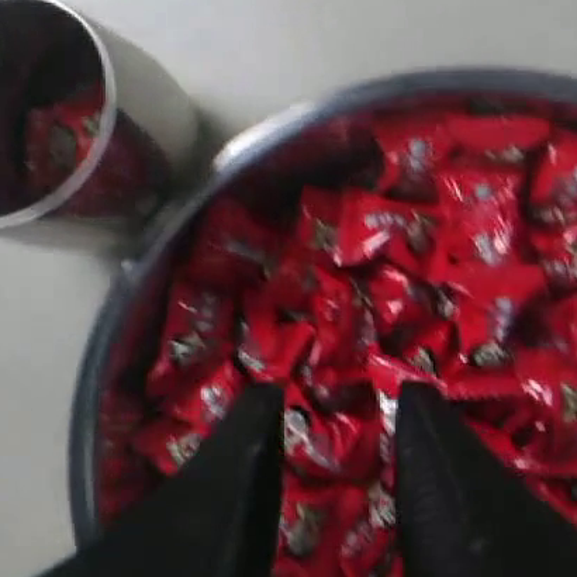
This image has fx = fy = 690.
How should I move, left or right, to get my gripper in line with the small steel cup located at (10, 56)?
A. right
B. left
B. left
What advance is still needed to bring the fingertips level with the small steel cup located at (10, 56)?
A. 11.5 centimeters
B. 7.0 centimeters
A. 11.5 centimeters
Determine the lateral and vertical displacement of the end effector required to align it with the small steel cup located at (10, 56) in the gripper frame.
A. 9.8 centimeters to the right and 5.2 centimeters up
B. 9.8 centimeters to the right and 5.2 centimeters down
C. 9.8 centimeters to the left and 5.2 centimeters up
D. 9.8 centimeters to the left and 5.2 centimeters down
C. 9.8 centimeters to the left and 5.2 centimeters up
